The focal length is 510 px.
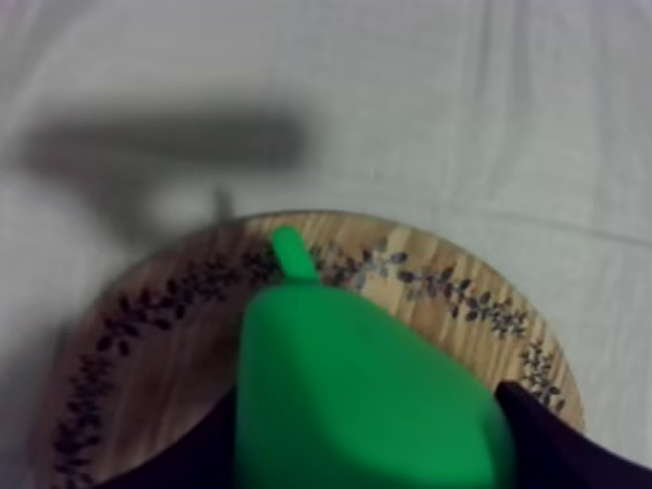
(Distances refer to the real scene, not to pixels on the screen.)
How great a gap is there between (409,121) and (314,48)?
68mm

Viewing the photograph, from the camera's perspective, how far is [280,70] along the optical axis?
268 millimetres

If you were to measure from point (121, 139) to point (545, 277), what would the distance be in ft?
0.850

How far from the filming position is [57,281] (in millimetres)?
249

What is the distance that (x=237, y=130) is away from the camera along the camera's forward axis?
26.3cm

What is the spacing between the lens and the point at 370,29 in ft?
0.905

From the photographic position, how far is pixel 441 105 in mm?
279

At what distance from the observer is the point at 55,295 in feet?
0.812

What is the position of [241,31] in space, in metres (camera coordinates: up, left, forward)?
(0.121, 0.050, 0.267)

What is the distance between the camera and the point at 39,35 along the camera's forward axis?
0.823 ft

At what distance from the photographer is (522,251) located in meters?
0.283

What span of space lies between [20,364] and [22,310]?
3.1 centimetres

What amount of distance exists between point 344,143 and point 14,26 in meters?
0.221

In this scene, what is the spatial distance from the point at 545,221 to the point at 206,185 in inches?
7.84

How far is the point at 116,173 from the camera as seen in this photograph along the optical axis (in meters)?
0.254

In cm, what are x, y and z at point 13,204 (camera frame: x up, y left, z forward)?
(2.3, 17.9, 24.7)

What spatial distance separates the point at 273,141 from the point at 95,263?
117 millimetres

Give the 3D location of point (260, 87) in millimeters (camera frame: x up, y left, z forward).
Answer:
(86, 36, 266)
